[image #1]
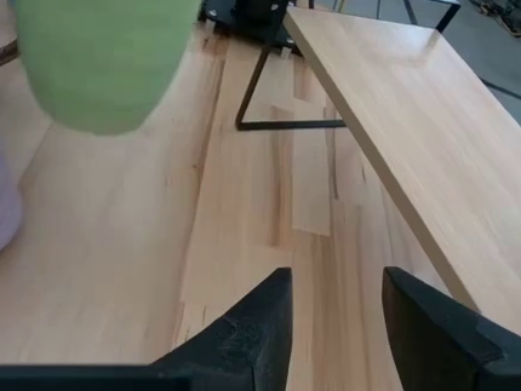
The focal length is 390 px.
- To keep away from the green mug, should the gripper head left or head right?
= right
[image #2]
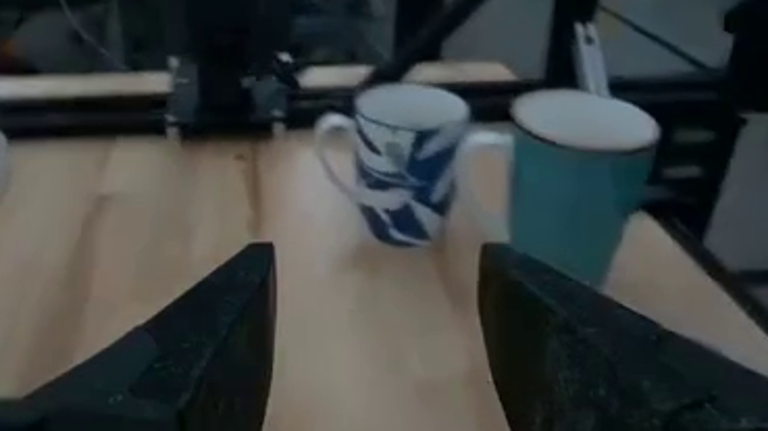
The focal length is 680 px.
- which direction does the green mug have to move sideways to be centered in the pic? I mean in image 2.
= left
